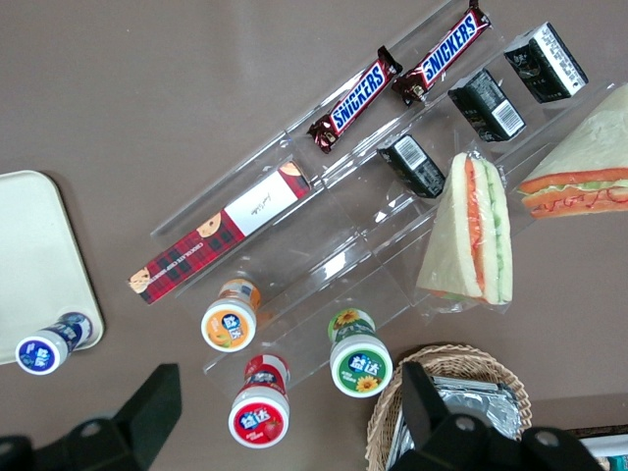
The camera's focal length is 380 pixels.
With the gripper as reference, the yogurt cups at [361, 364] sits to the right.
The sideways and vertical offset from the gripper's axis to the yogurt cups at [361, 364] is 5 cm right and 8 cm down.
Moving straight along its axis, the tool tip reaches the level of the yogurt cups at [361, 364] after 17 cm.
